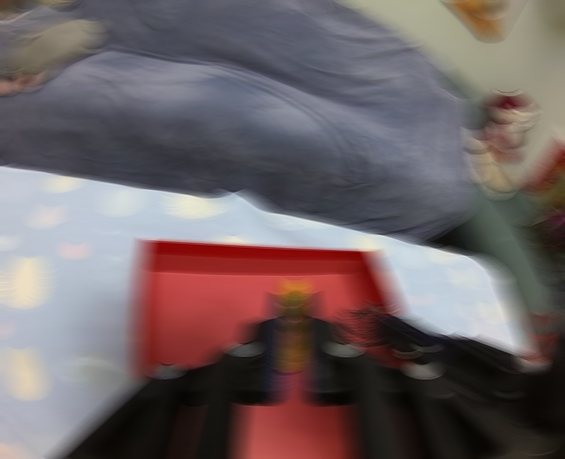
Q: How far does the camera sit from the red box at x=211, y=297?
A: It's about 22.8 centimetres away.
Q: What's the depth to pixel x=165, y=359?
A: Looks like 17.5 centimetres.
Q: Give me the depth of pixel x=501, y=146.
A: Pixel x=501, y=146 sits about 137.3 centimetres away.
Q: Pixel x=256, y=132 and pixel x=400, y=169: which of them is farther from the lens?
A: Pixel x=400, y=169 is further.
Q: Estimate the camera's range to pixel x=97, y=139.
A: Roughly 53.7 centimetres from the viewpoint.
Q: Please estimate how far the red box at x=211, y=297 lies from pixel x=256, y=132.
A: Close to 53.5 centimetres.
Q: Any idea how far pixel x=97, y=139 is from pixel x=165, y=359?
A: It's about 66.2 centimetres.
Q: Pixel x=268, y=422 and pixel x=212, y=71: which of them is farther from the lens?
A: The farther one is pixel x=212, y=71.
